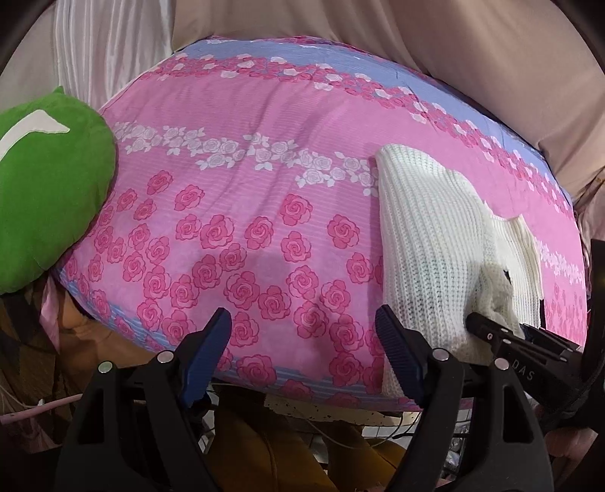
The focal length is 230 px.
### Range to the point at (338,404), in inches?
7.4 inches

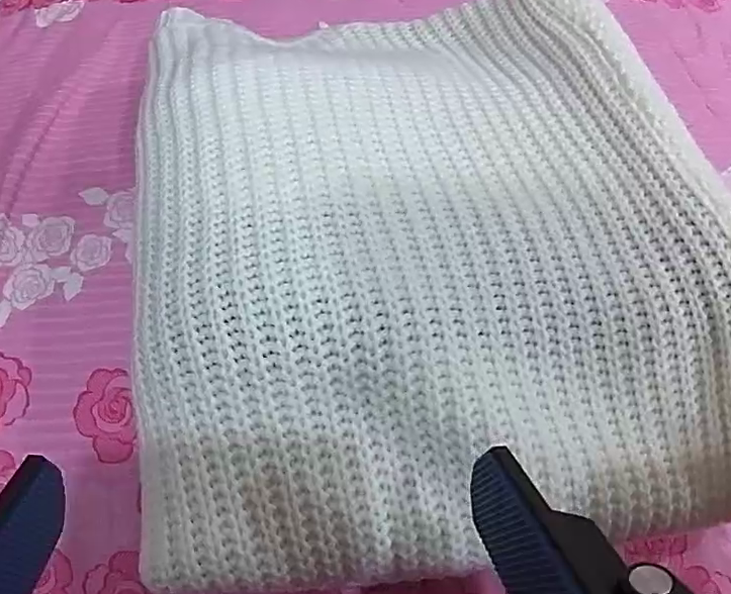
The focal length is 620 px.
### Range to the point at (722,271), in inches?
7.2 inches

